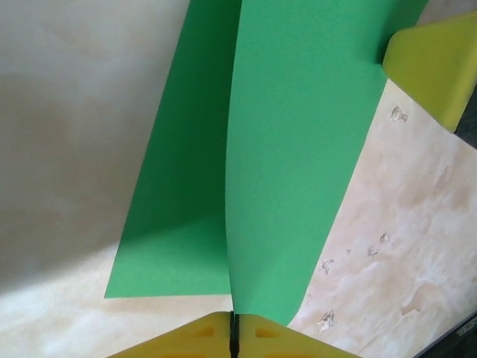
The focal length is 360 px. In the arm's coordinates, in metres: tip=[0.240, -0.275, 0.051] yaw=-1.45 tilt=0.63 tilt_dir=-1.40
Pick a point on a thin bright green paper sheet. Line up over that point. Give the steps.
Thin bright green paper sheet: at (306, 75)
Where the gripper would land: (169, 263)
Gap right in the picture: about 0.054 m
Gap up in the picture: about 0.058 m
Picture right, in the arm's axes = (cos(yaw), sin(yaw)) = (cos(-1.45), sin(-1.45)) = (0.121, -0.993)
Picture up, in the arm's axes = (-sin(yaw), cos(yaw)) = (0.993, 0.121)
Move = gap right * picture right + gap up * picture up = 0.054 * (0.121, -0.993) + 0.058 * (0.993, 0.121) = (0.064, -0.047) m
New position = tip + move = (0.240, -0.275) + (0.064, -0.047) = (0.304, -0.322) m
Length of the move = sqrt(0.064^2 + (-0.047)^2) = 0.079 m
Already lined up (within 0.02 m)? 0.079 >= 0.02, so no
